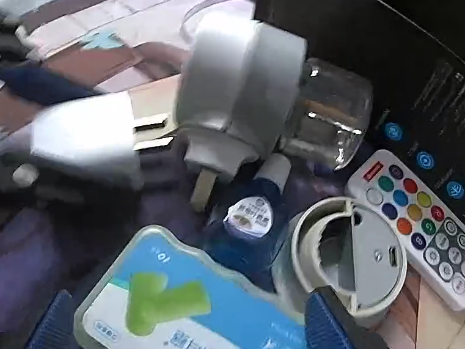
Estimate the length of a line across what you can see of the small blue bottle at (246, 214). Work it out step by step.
Real size ≈ 2.8 cm
Opposite edges: (214, 207), (286, 224)
Apparent size = √((286 - 214)² + (224 - 207)²) = 74 px
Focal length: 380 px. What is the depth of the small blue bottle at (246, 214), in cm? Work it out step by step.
Distance = focal length · real size / apparent size = 380 · 2.8 / 74 = 14.4 cm
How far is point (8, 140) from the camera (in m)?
0.174
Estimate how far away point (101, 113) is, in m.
0.149
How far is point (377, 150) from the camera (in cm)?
17.7
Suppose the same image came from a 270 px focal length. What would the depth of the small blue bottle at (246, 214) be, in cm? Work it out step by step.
Distance = focal length · real size / apparent size = 270 · 2.8 / 74 = 10.2 cm
